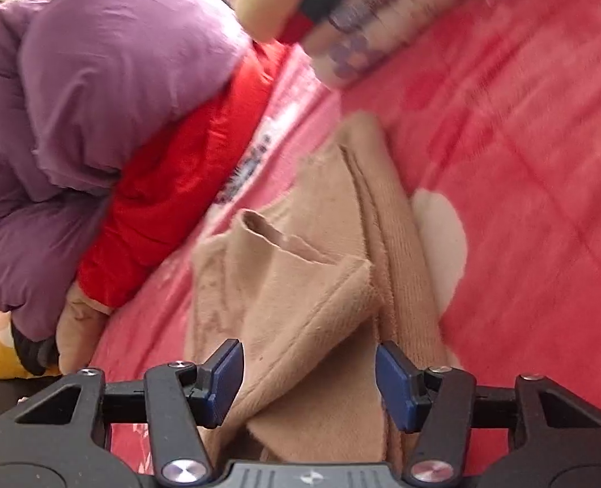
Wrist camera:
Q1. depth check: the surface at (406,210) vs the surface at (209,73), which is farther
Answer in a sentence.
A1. Between the surface at (209,73) and the surface at (406,210), the one that lies farther from the camera is the surface at (209,73).

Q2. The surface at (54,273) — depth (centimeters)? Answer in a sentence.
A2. Relative to the camera, the surface at (54,273) sits at a depth of 71.2 cm.

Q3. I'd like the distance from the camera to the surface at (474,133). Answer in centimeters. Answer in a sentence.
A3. The camera is separated from the surface at (474,133) by 23.4 cm.

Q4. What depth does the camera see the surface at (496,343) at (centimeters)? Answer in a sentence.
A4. The z-distance from the camera to the surface at (496,343) is 16.5 cm.

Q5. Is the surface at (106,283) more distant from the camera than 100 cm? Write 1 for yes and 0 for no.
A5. 0

